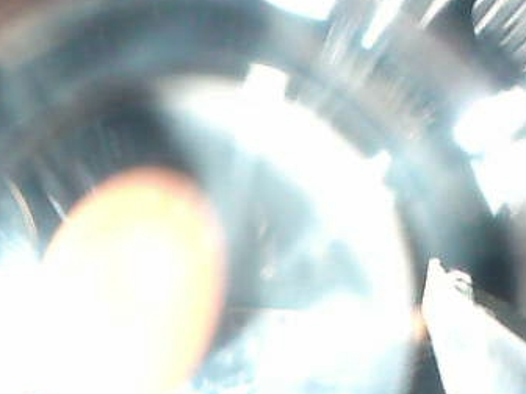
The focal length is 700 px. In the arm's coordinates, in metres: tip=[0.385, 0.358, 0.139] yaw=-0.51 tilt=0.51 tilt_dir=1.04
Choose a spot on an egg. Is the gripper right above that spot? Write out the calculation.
Egg: pixel (129, 300)
Spot straight below the gripper: (217, 288)
Offset right in the image ~ -0.027 m
Offset up in the image ~ -0.003 m
Image right, in the arm's axes = (cos(yaw), sin(yaw)) = (cos(-0.51), sin(-0.51)) = (0.873, -0.488)
Image up, in the arm's axes = (-sin(yaw), cos(yaw)) = (0.488, 0.873)
Move = offset right * image right + offset up * image up = -0.027 * (0.873, -0.488) + (-0.003) * (0.488, 0.873) = (-0.025, 0.011) m
Target = tip + move = (0.385, 0.358) + (-0.025, 0.011) = (0.360, 0.369) m
Distance to move = sqrt((-0.025)**2 + 0.011**2) = 0.027 m
Lined up (within 0.02 m)? 0.027 >= 0.02, so no
